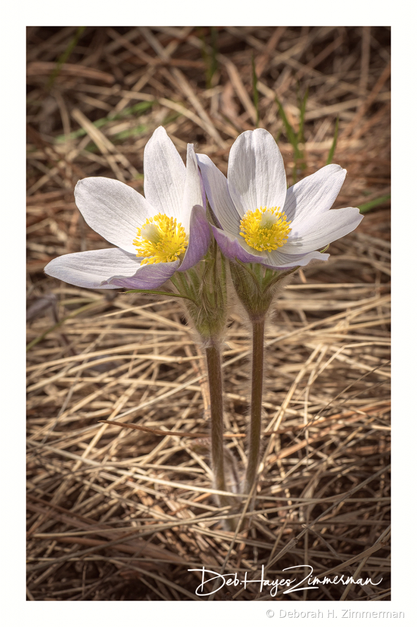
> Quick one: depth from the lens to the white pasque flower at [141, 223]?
23 centimeters or so.
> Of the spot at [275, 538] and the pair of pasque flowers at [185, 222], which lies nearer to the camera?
Closer: the pair of pasque flowers at [185, 222]
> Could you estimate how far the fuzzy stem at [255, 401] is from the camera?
Approximately 24 centimeters.
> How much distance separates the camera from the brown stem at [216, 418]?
The brown stem at [216, 418] sits about 24 centimeters away.
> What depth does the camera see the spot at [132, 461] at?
Estimated at 28 centimeters.
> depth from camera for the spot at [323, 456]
28 centimeters or so.
